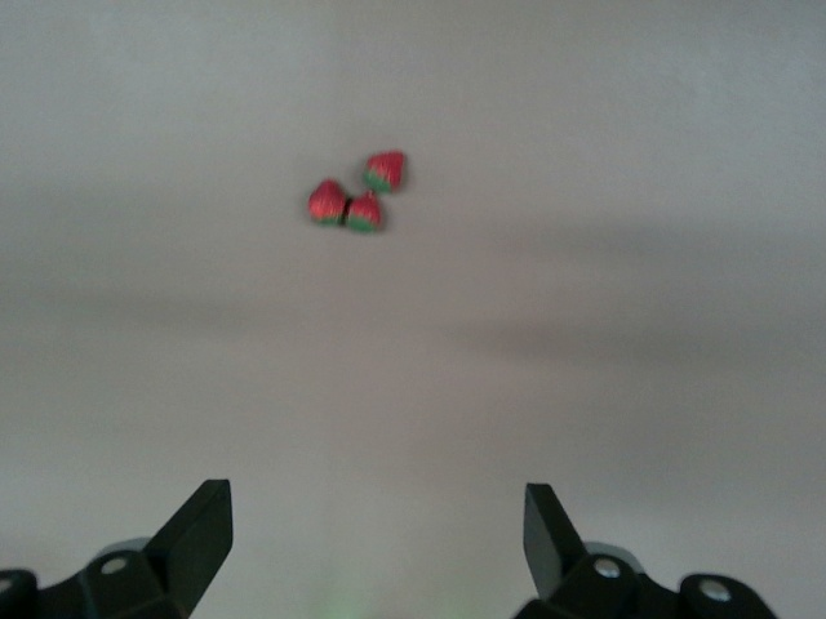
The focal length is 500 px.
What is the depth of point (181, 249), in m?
0.463
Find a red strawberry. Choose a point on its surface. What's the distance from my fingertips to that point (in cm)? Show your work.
Where the fingertips would meet: pixel (383, 493), depth ~ 16.4 cm
Red strawberry: pixel (382, 173), depth ~ 41.4 cm
Forward = object depth - fingertip depth = 41.4 - 16.4 = 25.0 cm
Right of the fingertips ~ -1.7 cm
Down from the fingertips ~ -17.4 cm
Straight-line distance = sqrt(forward**2 + right**2 + down**2) = sqrt(25.0**2 + (-1.7)**2 + (-17.4)**2) = 30.5 cm
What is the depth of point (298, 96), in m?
0.418
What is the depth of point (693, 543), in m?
0.569
